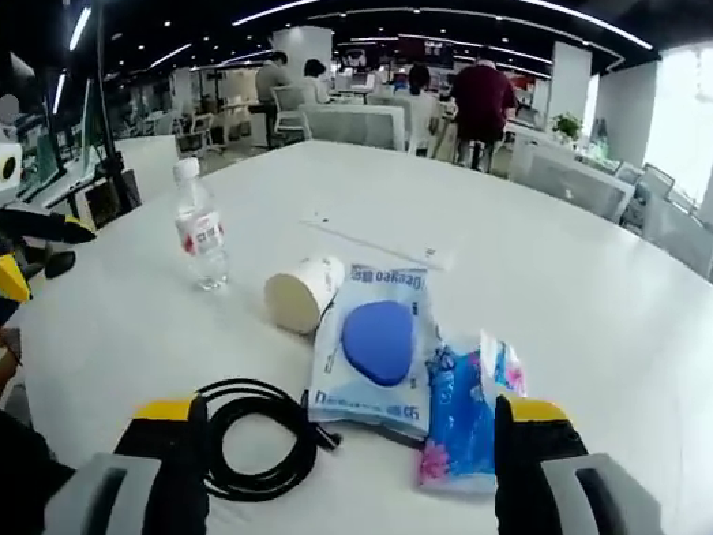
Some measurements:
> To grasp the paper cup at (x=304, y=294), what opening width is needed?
about 0.065 m
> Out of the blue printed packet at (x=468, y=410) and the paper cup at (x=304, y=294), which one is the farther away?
the paper cup
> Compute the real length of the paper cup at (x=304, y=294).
about 0.094 m
